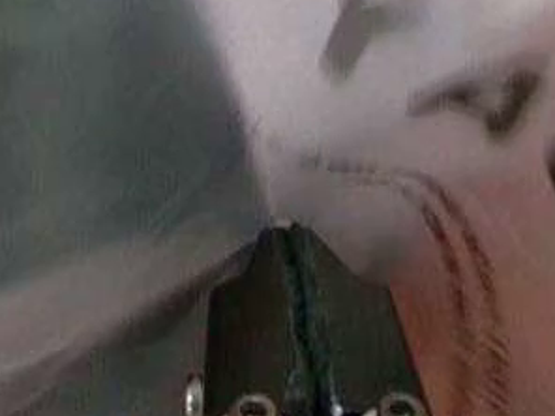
Operator: From where this photo was taken, how far away is the point at [319, 291] in centimetres?
Robot: 11.4 centimetres, roughly.
Operator: I'd like the distance from the camera to the point at [329, 312]. Report lengths in centimetres.
Robot: Approximately 11.0 centimetres.
Operator: Estimate, in the real 3D scene, the distance from the point at [299, 353] to the point at [370, 351]. Report lengths in centimetres.
Robot: 1.2 centimetres
Operator: What's the range from the camera to the point at [370, 351] in centimetres?
Robot: It's roughly 10.5 centimetres from the lens.
Operator: Please compute the straight-line distance between the point at [383, 364] and the point at [319, 291]. Report lengths in centimetres.
Robot: That's roughly 1.7 centimetres.
